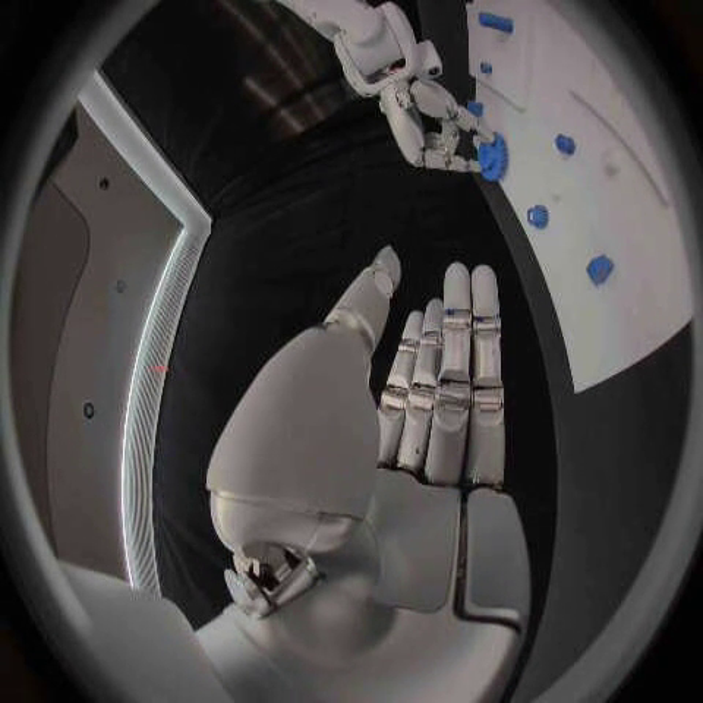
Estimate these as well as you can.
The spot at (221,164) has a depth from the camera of 1099 millimetres.
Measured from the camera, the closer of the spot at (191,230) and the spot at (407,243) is the spot at (407,243).
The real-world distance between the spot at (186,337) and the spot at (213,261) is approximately 480 millimetres.
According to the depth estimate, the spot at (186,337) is 1029 millimetres from the camera.
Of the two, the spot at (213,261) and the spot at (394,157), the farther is the spot at (213,261).
